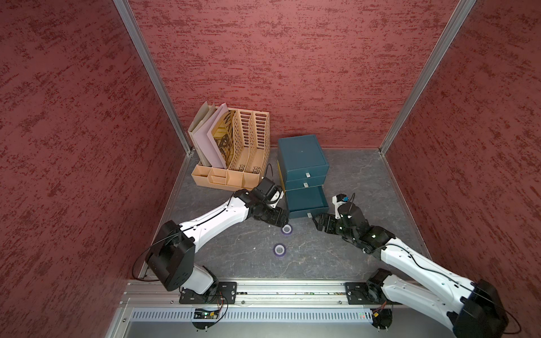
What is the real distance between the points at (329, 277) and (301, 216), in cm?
26.9
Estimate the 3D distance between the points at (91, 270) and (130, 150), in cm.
41.0
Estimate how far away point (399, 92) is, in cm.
99.1
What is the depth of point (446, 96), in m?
0.817
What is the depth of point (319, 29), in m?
0.777
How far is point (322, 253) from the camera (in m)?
0.854
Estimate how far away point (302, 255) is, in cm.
84.4
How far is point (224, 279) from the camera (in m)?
0.801
